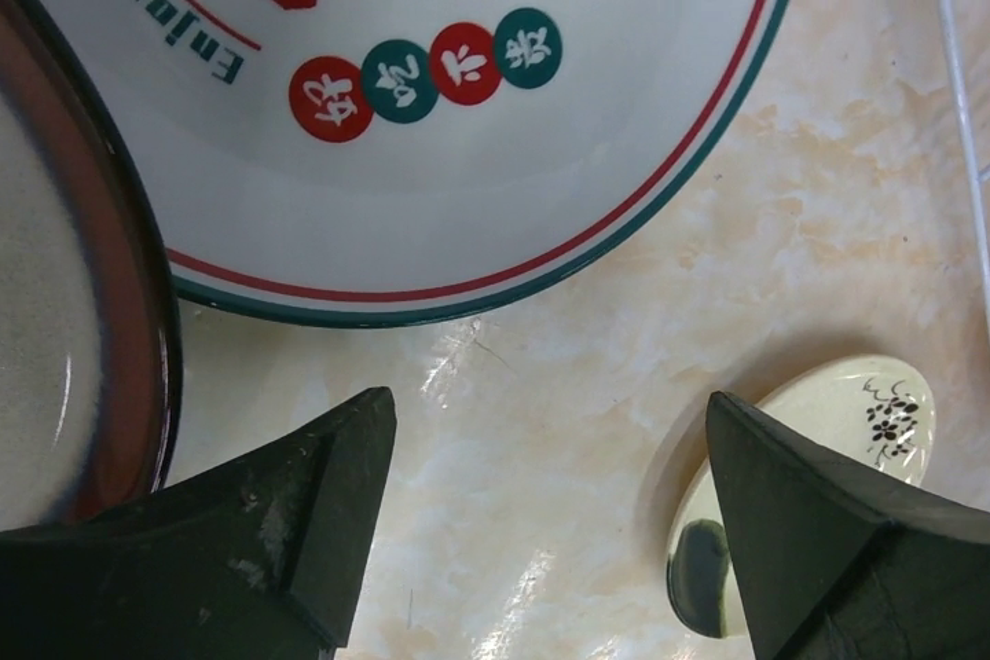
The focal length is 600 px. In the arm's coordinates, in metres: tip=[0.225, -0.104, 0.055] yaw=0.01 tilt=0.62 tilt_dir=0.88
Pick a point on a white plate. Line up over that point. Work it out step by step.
White plate: at (392, 206)
Going straight down, the gripper lands at: (489, 343)
Offset right in the image ≈ -0.027 m
Offset up in the image ≈ 0.045 m
Image right, in the arm's axes = (cos(yaw), sin(yaw)) = (cos(0.01), sin(0.01)) = (1.000, 0.010)
Image up, in the arm's axes = (-sin(yaw), cos(yaw)) = (-0.010, 1.000)
Move = offset right * image right + offset up * image up = -0.027 * (1.000, 0.010) + 0.045 * (-0.010, 1.000) = (-0.027, 0.045) m
New position = tip + move = (0.225, -0.104) + (-0.027, 0.045) = (0.198, -0.059) m
Length of the move = sqrt((-0.027)^2 + 0.045^2) = 0.052 m
Lined up already (within 0.02 m)? 0.052 >= 0.02, so no
